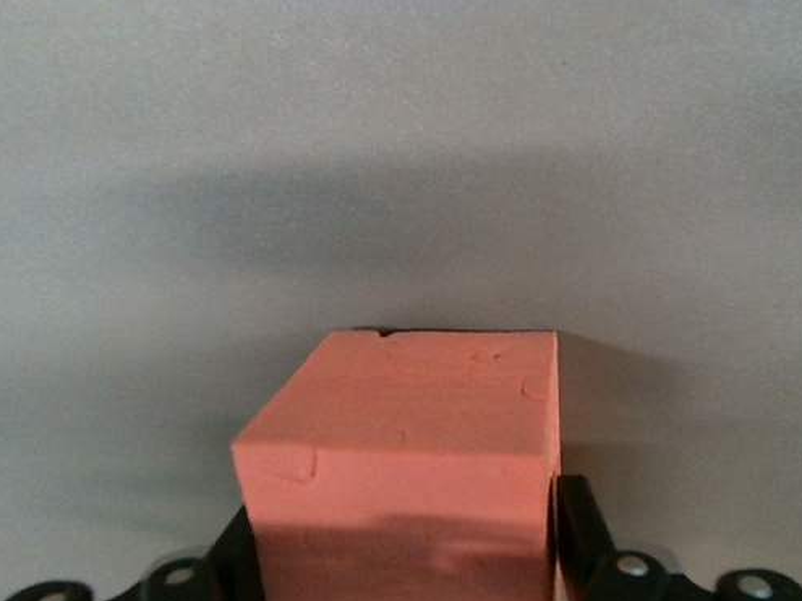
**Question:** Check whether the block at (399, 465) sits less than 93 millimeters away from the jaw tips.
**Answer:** Yes

